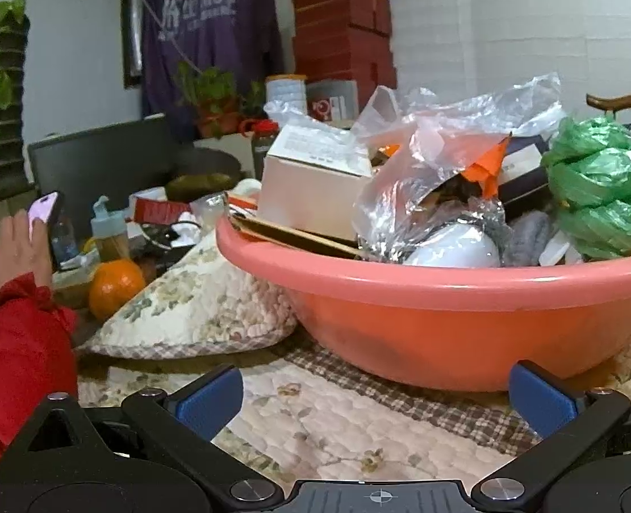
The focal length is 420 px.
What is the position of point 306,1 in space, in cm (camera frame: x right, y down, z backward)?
(-6.3, -94.3, -137.5)

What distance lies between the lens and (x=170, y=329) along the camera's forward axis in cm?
29.1

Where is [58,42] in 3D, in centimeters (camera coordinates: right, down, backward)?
(-96.9, -76.4, -118.9)

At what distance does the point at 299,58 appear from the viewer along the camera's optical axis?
1.471 m

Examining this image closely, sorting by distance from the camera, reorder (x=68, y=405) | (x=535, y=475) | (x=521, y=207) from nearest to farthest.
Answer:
(x=535, y=475) → (x=68, y=405) → (x=521, y=207)

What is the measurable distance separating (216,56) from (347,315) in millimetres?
1670

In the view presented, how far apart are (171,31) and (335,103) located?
0.769 metres

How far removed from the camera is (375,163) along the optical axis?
26.7cm

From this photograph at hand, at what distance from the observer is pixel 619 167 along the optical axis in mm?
158

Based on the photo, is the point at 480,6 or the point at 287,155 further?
the point at 480,6

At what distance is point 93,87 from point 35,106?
0.257m

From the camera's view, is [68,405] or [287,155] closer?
[68,405]

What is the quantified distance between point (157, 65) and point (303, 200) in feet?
5.028

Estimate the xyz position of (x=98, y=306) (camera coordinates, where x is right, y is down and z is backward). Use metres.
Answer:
(-0.206, 0.045, -0.361)

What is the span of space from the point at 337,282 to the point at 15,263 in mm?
310

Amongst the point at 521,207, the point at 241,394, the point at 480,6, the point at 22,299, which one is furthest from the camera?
the point at 480,6

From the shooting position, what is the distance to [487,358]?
18.1 centimetres

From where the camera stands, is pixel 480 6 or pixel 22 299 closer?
pixel 22 299

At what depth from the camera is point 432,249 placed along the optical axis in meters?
0.209

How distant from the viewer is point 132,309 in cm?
32.6

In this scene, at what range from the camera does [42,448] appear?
0.072 metres

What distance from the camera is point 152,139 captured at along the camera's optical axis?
1.212m

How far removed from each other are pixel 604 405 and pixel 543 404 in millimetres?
28
